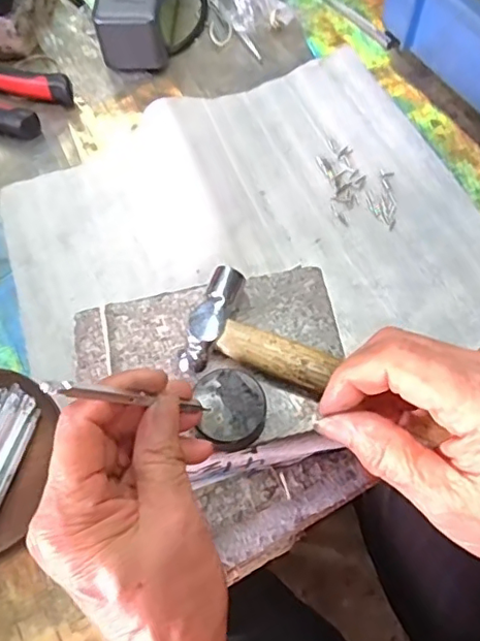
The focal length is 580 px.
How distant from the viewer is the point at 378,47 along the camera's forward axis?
1.641 ft

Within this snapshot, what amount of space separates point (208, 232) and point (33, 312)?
13.5cm

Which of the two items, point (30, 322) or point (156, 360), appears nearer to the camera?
point (156, 360)

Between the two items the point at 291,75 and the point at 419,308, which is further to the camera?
the point at 291,75

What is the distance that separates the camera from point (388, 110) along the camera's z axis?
469 mm

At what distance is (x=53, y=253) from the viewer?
41.7 cm

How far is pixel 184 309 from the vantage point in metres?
0.333

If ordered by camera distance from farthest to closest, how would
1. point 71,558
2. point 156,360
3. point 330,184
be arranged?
point 330,184 > point 156,360 > point 71,558

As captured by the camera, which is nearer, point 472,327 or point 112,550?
point 112,550

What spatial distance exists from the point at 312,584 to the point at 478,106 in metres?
0.660

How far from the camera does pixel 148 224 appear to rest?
1.398ft

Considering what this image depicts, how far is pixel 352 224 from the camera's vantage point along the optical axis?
16.83 inches

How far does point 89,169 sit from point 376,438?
12.70 inches

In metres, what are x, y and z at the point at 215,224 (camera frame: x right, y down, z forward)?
(-0.018, -0.068, 0.414)

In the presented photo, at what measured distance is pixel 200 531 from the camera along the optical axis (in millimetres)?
222

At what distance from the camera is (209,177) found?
1.382 feet

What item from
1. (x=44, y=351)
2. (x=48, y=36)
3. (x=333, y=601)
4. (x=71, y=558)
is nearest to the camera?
(x=71, y=558)

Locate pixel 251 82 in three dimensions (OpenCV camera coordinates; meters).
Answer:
(0.009, -0.200, 0.492)

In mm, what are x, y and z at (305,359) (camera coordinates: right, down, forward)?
(33, 20, 301)

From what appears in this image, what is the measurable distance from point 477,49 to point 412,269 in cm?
16.2

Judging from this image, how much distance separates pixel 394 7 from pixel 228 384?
14.22 inches

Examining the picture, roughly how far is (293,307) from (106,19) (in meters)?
0.292

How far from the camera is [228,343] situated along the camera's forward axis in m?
0.310
